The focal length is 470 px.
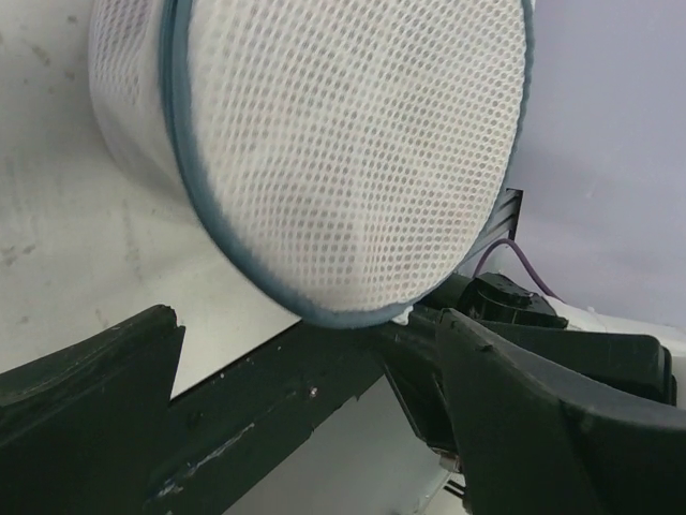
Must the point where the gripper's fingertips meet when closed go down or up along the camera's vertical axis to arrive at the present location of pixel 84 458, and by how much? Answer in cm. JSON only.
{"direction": "down", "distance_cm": 2.1}

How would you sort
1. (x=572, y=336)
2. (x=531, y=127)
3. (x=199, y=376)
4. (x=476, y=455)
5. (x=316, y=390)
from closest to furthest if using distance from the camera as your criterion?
(x=476, y=455) < (x=572, y=336) < (x=199, y=376) < (x=316, y=390) < (x=531, y=127)

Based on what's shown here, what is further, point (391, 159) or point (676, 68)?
point (676, 68)

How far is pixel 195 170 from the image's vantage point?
13.1 cm

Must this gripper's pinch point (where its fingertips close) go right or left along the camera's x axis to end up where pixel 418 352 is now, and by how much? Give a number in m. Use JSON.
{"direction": "right", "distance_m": 0.043}

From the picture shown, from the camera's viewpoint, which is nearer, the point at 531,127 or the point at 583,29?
the point at 583,29

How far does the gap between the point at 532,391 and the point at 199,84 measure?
11.1 cm

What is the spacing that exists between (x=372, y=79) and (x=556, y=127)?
0.590 meters

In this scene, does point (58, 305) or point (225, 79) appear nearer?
point (225, 79)

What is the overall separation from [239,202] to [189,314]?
6.87 inches

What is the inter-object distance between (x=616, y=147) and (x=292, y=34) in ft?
2.054

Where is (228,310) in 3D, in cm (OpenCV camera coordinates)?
(-8.0, 3.7, 32.0)

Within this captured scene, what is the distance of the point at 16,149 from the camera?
192 mm

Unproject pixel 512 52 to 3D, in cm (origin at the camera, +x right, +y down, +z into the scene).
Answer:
(7.1, -8.6, 19.8)

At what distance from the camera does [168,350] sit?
135 mm

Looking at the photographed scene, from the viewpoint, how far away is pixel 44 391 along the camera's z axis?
7.6cm

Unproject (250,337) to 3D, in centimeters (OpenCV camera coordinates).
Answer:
(-7.0, 6.0, 34.5)

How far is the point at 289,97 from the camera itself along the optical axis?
0.473 feet

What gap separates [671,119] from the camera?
586mm

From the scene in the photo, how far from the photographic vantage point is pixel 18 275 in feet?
0.674

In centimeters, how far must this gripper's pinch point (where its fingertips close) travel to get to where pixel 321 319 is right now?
1.7

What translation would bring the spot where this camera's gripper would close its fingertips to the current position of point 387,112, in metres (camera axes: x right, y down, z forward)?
(0.029, -0.074, 0.029)

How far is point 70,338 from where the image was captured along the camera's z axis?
9.18 inches

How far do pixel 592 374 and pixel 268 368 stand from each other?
24.5 centimetres

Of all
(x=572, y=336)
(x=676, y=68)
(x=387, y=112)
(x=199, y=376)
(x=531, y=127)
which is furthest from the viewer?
(x=531, y=127)

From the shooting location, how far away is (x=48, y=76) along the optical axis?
0.636ft

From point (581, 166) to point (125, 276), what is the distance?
63.2 cm
